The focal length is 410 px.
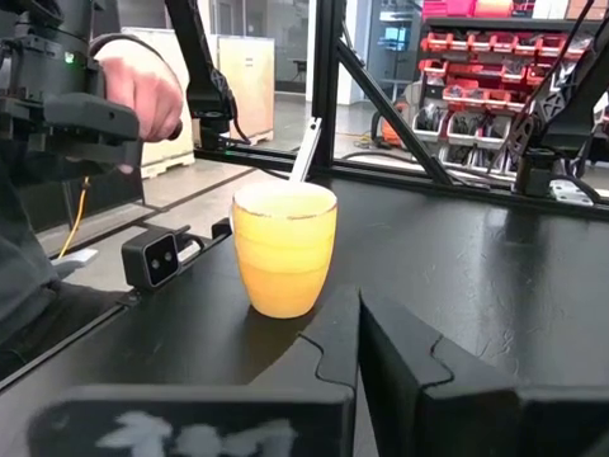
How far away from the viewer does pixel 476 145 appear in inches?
78.99

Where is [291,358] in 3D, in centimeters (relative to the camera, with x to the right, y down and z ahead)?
(-0.2, 2.1, 6.5)

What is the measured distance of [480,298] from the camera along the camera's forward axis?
398 mm

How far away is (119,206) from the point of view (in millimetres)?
2750

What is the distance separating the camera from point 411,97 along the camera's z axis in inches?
90.78

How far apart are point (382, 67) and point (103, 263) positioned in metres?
4.16

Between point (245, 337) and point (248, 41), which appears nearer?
point (245, 337)

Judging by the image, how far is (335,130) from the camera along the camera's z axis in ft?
2.39

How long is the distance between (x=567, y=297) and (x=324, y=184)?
0.40m

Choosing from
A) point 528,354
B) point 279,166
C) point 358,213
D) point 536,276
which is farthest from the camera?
point 279,166

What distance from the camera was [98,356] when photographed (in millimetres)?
312

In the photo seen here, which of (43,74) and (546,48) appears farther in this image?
(546,48)

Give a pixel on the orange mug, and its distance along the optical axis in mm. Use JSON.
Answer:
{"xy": [286, 248], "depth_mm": 315}

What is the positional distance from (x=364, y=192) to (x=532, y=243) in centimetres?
26.0

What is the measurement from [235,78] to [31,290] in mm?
3151

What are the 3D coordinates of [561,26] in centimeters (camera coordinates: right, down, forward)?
(109.2, -86.0, 169.0)

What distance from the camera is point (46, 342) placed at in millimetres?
616

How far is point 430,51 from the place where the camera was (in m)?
2.07
